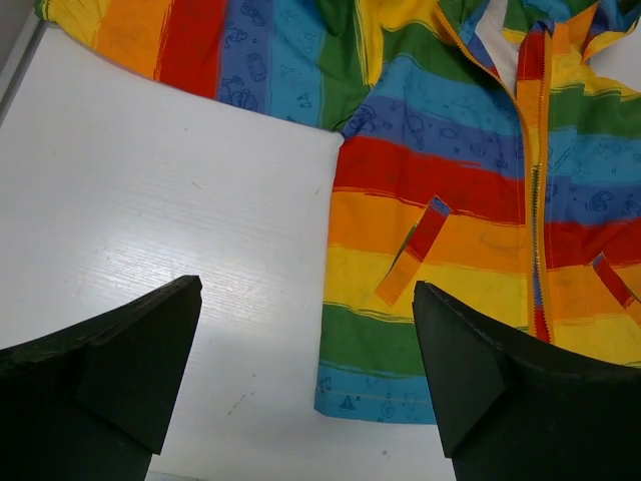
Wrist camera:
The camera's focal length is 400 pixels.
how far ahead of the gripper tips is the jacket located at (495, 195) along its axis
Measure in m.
0.234 m

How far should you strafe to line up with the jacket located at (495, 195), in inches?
Right by 7.7 in

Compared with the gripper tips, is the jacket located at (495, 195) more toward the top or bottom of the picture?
Top

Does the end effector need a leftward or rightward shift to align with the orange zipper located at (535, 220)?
Right

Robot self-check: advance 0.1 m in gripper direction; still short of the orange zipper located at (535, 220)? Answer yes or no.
Yes

